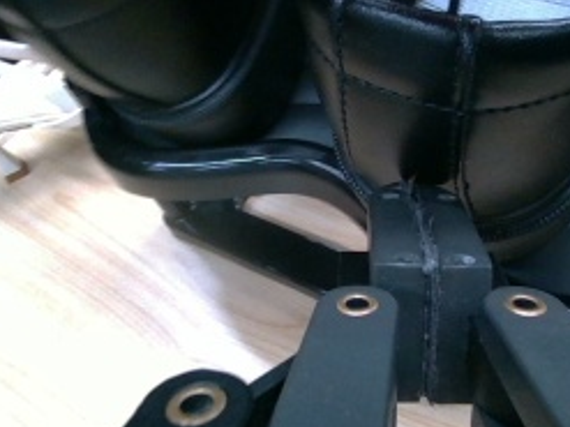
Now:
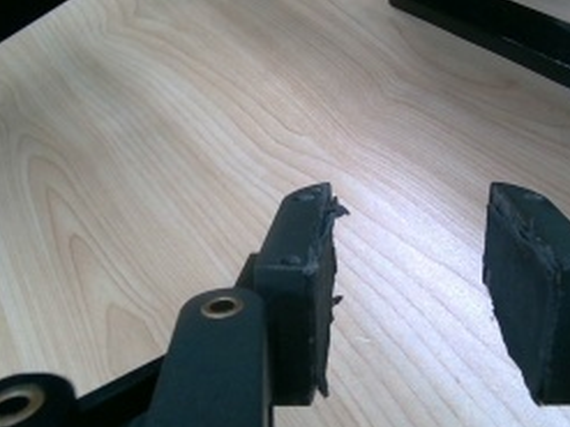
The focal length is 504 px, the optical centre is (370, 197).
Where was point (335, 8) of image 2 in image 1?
[116, 244]
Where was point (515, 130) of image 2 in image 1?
hidden
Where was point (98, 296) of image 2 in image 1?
out of view
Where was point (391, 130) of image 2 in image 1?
hidden
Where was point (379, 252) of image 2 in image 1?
out of view
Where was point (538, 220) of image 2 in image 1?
on the gripper
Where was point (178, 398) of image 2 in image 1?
on the gripper
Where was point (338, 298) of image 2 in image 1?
out of view
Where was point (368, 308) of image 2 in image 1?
out of view
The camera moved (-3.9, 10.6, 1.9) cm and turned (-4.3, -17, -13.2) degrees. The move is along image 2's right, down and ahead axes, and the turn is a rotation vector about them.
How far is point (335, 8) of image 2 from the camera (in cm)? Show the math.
Same point in image 1: (116, 244)
Lens distortion: small
With the camera's turn undone = (116, 244) rotated by (4.3, 17, 13.2) degrees = (283, 166)
Disparity in y = 166 - 8 = 158 px
Pixels from centre = 166 - 197 = -31 px
Depth = (focal length * move down - pixels from centre * move ahead) / disparity = (504 * 10.6 - (-31) * 1.9) / 158 = (5342.4 - (-58.9)) / 158 = 5401.3 / 158 = 34.2 cm
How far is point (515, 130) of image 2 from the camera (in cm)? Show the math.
Same point in image 1: hidden, so can't triangulate
Estimated depth: about 24.5 cm
